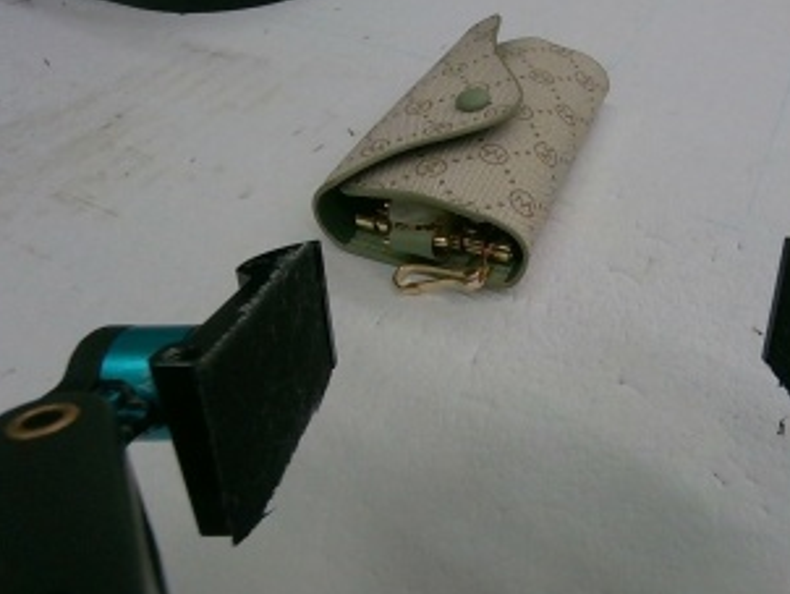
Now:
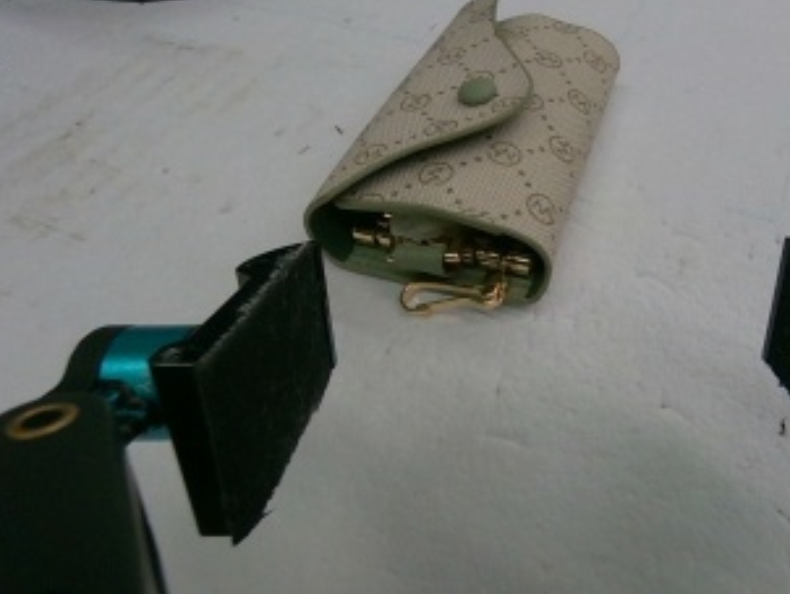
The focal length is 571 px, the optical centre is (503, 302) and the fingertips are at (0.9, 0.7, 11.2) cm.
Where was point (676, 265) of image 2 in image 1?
[644, 263]
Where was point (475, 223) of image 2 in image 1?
[462, 211]
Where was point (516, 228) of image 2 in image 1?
[498, 218]
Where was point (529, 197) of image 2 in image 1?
[512, 192]
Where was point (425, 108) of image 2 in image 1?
[426, 112]
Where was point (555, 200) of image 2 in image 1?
[536, 196]
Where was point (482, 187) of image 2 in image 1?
[471, 181]
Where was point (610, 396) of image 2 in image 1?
[574, 369]
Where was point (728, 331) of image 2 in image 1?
[686, 321]
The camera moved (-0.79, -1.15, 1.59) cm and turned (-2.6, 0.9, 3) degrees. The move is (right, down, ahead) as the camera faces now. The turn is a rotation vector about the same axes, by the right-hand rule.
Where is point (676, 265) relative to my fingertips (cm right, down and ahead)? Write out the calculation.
Same point in image 1: (644, 263)
Lens distortion: small
Corrected for the turn = (644, 263) rotated by (2.6, -0.9, -3) degrees = (632, 230)
Disparity in x = 632 - 676 = -44 px
Pixels from centre = 632 - 503 = 129 px
Depth = (focal length * move right - pixels from centre * move ahead) / disparity = (571 * (-0.79) - 129 * 1.59) / (-44) = (-451.09 - 205.11) / (-44) = -656.2 / (-44) = 14.9 cm
Right of the camera = (x - centre x) * depth / focal length = (676 - 503) * 14.9 / 571 = 4.5 cm
Down from the camera = (y - centre y) * depth / focal length = (265 - 302) * 14.9 / 571 = -1.0 cm
From the fingertips = (right, down, depth) - fingertips = (4.5, -1.0, 14.9) - (0.9, 0.7, 11.2) = (3.6, -1.7, 3.7) cm
Between the fingers? no
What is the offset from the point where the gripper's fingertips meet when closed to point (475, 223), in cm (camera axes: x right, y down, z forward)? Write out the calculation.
Same point in image 1: (462, 211)
Lens distortion: small
Corrected for the turn = (462, 211) rotated by (2.6, -0.9, -3) degrees = (447, 187)
Disparity in y = 187 - 223 = -36 px
Pixels from centre = 187 - 302 = -115 px
Depth = (focal length * move down - pixels from centre * move ahead) / disparity = (571 * (-1.15) - (-115) * 1.59) / (-36) = (-656.65 - (-182.85)) / (-36) = -473.8 / (-36) = 13.2 cm
Right of the camera = (x - centre x) * depth / focal length = (475 - 503) * 13.2 / 571 = -0.6 cm
Down from the camera = (y - centre y) * depth / focal length = (223 - 302) * 13.2 / 571 = -1.8 cm
From the fingertips = (right, down, depth) - fingertips = (-0.6, -1.8, 13.2) - (0.9, 0.7, 11.2) = (-1.5, -2.5, 2.0) cm
Between the fingers? no
